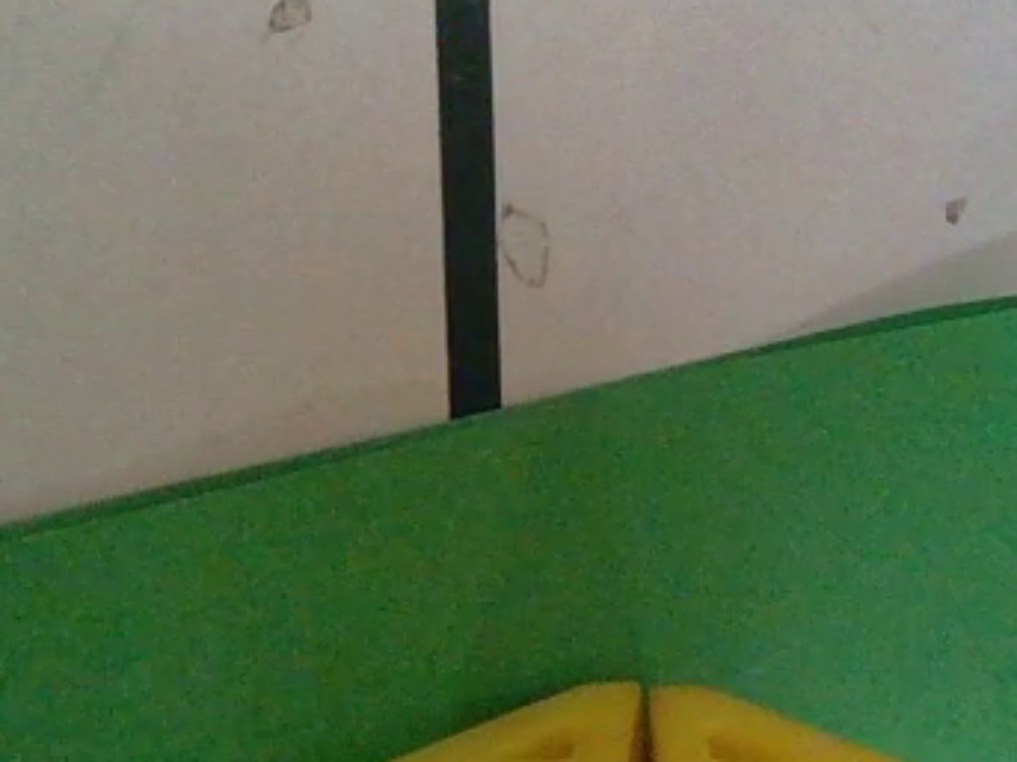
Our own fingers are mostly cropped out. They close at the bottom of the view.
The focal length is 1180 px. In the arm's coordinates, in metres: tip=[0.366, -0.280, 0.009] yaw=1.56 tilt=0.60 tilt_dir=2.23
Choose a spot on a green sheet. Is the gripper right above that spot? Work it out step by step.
Green sheet: at (840, 529)
Going straight down, the gripper lands at: (635, 737)
Gap right in the image ≈ 0.017 m
Gap up in the image ≈ 0.015 m
Image right, in the arm's axes = (cos(yaw), sin(yaw)) = (cos(1.56), sin(1.56)) = (0.011, 1.000)
Image up, in the arm's axes = (-sin(yaw), cos(yaw)) = (-1.000, 0.011)
Move = gap right × image right + gap up × image up = 0.017 × (0.011, 1.000) + 0.015 × (-1.000, 0.011) = (-0.015, 0.017) m
Target = tip + move = (0.366, -0.280) + (-0.015, 0.017) = (0.351, -0.263) m
Length of the move = √((-0.015)² + 0.017²) = 0.023 m
Lined up (within 0.02 m)? 0.023 ≥ 0.02, so no
